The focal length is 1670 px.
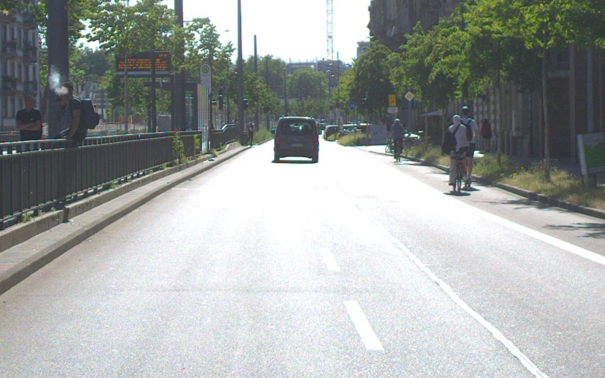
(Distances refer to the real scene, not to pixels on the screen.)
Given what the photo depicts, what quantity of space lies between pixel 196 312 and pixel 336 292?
2016 mm

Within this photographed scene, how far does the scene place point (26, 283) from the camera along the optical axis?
15.1 meters

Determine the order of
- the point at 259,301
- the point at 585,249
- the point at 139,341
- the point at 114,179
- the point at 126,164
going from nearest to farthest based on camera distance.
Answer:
the point at 139,341 → the point at 259,301 → the point at 585,249 → the point at 114,179 → the point at 126,164

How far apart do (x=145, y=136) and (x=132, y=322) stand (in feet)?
73.1

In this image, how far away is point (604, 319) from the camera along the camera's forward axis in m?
13.5

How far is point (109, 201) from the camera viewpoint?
1068 inches

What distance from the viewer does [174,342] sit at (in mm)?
11754

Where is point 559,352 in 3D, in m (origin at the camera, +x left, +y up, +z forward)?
(-1.77, -1.12, 11.58)

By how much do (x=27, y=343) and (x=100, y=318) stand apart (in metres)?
1.53

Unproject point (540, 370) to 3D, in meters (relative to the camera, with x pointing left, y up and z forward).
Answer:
(-1.52, -1.15, 10.69)

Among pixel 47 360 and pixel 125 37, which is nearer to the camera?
pixel 47 360

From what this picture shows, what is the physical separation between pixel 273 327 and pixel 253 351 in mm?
1423

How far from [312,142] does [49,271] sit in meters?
48.9

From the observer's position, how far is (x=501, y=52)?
168 ft

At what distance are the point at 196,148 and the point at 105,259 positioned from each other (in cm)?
3152

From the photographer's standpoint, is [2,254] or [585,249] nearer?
[2,254]

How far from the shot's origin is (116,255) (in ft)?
63.4

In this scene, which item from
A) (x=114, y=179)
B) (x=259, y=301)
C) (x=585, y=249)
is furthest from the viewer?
(x=114, y=179)

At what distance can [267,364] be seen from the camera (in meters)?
10.8

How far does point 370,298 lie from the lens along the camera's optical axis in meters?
14.9

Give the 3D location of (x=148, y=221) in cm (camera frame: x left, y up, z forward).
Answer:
(236, -49, 2550)

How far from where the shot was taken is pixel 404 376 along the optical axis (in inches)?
414

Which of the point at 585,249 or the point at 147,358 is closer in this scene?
the point at 147,358
